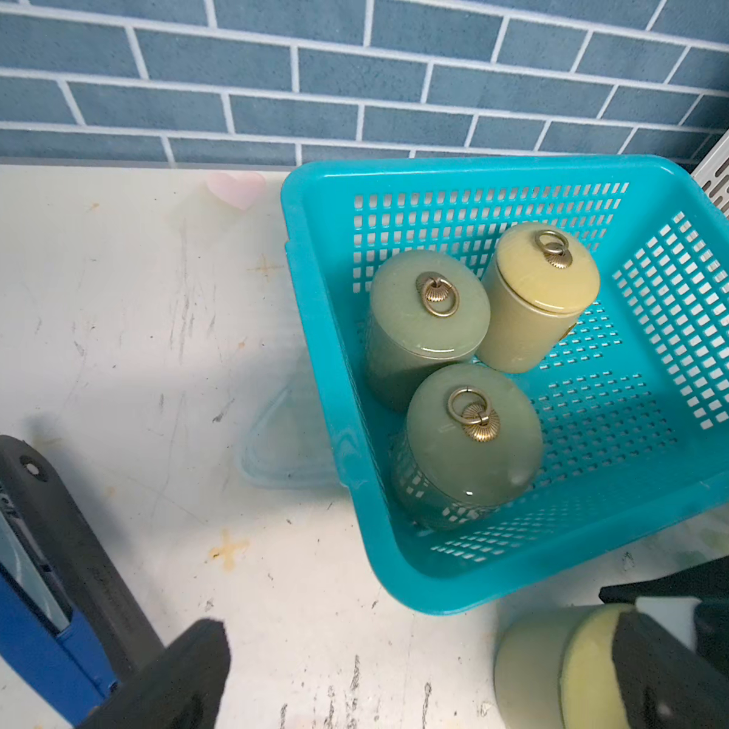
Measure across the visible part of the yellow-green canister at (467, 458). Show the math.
Physical size ≈ 7.6 cm
Edges: (425, 380), (495, 508)
Apparent size = √((495 - 425)² + (508 - 380)²) = 146 px
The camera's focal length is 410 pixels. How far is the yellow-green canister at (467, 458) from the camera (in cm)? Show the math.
Depth = focal length · physical size / apparent size = 410 · 7.6 / 146 = 21.3 cm
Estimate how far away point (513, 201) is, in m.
0.337
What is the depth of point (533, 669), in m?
0.219
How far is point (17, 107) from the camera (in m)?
0.347
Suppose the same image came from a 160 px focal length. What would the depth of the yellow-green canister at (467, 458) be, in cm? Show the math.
Depth = focal length · physical size / apparent size = 160 · 7.6 / 146 = 8.3 cm
